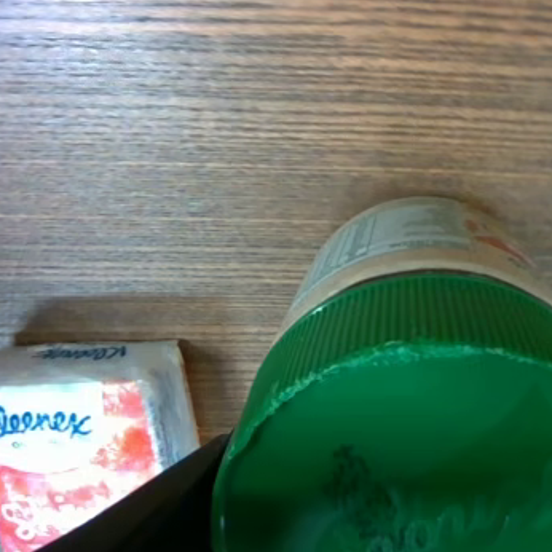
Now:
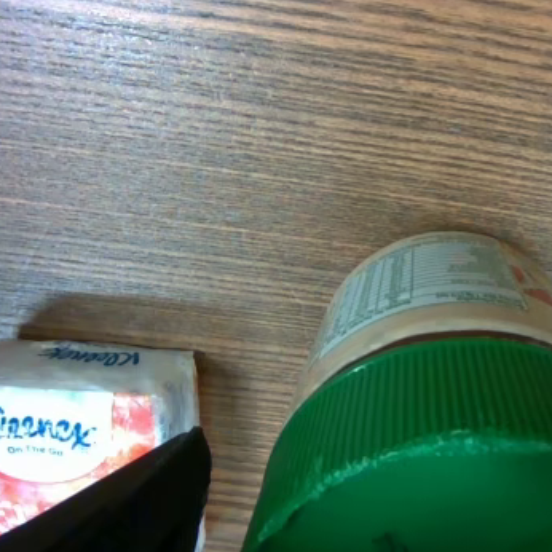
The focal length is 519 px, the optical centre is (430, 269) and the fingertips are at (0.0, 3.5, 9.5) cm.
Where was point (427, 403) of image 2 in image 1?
[369, 326]
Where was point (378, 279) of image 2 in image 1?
[342, 243]
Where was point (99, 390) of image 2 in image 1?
[89, 380]
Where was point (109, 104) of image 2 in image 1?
[66, 114]
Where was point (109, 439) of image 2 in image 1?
[103, 425]
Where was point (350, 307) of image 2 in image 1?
[316, 269]
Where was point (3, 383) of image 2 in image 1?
[1, 384]
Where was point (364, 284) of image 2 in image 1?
[330, 249]
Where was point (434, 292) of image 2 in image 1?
[388, 244]
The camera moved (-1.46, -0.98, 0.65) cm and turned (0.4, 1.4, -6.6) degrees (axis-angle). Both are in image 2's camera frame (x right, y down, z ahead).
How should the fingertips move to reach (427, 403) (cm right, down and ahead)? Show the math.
Same point in image 1: (369, 326)
Lens distortion: small
Without the rotation = (369, 326) rotated by (-0.4, -1.4, 6.6) degrees = (350, 322)
Shift in y = 322 − 403 = -81 px
Pixels from centre = 322 − 269 = 53 px
Depth = (focal length × move down − pixels from centre × move ahead) ÷ shift = (519 × (-0.98) − 53 × 0.65) ÷ (-81) = (-508.62 − 34.45) ÷ (-81) = -543.07 ÷ (-81) = 6.7 cm
Right of the camera = (x − centre x) × depth ÷ focal length = (427 − 430) × 6.7 ÷ 519 = 0.0 cm
Down from the camera = (y − centre y) × depth ÷ focal length = (403 − 269) × 6.7 ÷ 519 = 1.7 cm
Offset = (right, down, depth) − fingertips = (0.0, 1.7, 6.7) − (0.0, 3.5, 9.5) = (0.0, -1.8, -2.8) cm
Between the fingers? no
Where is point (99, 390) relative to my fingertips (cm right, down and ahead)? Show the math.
Same point in image 1: (89, 380)
Lens distortion: small
Without the rotation = (89, 380) rotated by (-0.4, -1.4, 6.6) degrees = (59, 344)
Shift in y = 344 − 390 = -46 px
Pixels from centre = 344 − 269 = 75 px
Depth = (focal length × move down − pixels from centre × move ahead) ÷ shift = (519 × (-0.98) − 75 × 0.65) ÷ (-46) = (-508.62 − 48.75) ÷ (-46) = -557.37 ÷ (-46) = 12.1 cm
Right of the camera = (x − centre x) × depth ÷ focal length = (99 − 430) × 12.1 ÷ 519 = -7.7 cm
Down from the camera = (y − centre y) × depth ÷ focal length = (390 − 269) × 12.1 ÷ 519 = 2.8 cm
Offset = (right, down, depth) − fingertips = (-7.7, 2.8, 12.1) − (0.0, 3.5, 9.5) = (-7.7, -0.7, 2.6) cm
Between the fingers? no
